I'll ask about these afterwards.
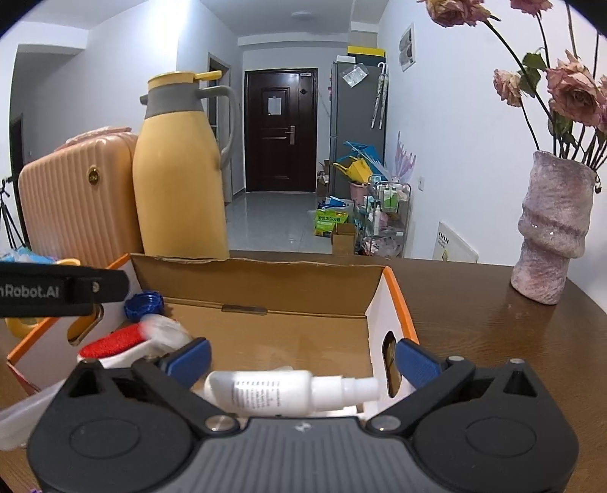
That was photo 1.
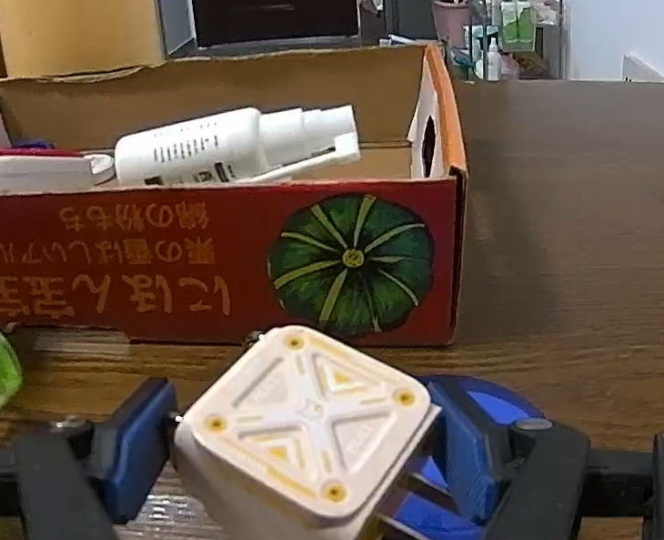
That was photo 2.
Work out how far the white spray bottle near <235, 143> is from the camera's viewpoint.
about 25.4 centimeters
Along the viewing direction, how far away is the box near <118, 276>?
about 25.2 centimeters
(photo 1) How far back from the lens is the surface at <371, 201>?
about 202.6 centimeters
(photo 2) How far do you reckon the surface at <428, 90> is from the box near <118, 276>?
about 21.8 centimeters
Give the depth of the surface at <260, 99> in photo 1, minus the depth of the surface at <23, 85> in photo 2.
340.3 centimeters
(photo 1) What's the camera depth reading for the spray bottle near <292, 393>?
about 14.0 centimeters
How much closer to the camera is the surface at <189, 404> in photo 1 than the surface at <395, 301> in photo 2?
18.5 centimeters
